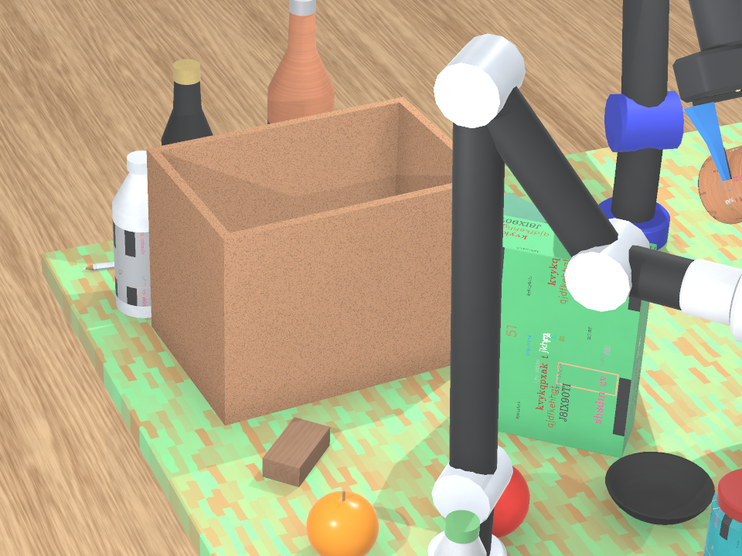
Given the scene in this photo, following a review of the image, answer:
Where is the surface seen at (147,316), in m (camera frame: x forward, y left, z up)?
(2.187, 0.245, -0.042)

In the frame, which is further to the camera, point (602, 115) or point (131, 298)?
point (602, 115)

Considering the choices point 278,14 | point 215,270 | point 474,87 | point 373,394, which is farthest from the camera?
point 278,14

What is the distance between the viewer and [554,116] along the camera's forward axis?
4636mm

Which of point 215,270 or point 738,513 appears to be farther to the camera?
point 215,270

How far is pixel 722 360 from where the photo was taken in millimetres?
2156

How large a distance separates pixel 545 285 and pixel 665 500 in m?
0.241

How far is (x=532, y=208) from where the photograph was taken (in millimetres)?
2405

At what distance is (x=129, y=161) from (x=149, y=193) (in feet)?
0.169

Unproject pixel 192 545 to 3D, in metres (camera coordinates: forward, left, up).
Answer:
(3.284, 0.295, -0.441)

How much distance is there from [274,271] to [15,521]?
151.0cm

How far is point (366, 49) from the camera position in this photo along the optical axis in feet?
16.090

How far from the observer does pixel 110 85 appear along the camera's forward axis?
15.399 feet

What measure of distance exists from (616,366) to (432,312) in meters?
0.226

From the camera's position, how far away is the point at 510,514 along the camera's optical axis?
185.0cm

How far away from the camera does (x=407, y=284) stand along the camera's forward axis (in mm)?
2045

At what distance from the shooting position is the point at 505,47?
1.573m
